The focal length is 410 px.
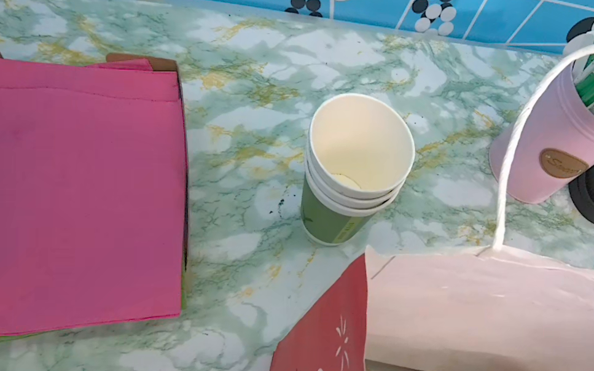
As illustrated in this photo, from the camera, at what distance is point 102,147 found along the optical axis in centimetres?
40.4

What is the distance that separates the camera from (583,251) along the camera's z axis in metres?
0.49

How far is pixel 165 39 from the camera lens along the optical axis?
539 millimetres

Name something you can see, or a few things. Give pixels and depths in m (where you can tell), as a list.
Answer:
- paper bag [558, 333]: 0.239 m
- empty cups [352, 175]

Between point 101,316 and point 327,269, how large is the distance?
0.21 m

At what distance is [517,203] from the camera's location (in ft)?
1.68

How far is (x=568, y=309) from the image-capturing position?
0.21m

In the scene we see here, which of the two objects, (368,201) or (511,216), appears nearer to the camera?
(368,201)

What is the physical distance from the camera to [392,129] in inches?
13.92

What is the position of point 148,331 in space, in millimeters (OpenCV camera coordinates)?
(-126, 122, 383)

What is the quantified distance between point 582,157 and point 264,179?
355 mm

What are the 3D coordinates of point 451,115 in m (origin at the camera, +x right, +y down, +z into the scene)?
(0.223, -0.093, 0.566)

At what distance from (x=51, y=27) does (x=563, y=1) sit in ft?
2.34

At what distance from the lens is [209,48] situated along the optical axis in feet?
1.79

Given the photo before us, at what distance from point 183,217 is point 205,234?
0.05m

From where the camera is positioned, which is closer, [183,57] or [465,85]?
[183,57]

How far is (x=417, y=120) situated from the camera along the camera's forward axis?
1.803 feet

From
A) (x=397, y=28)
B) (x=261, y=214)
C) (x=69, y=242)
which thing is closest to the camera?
(x=69, y=242)
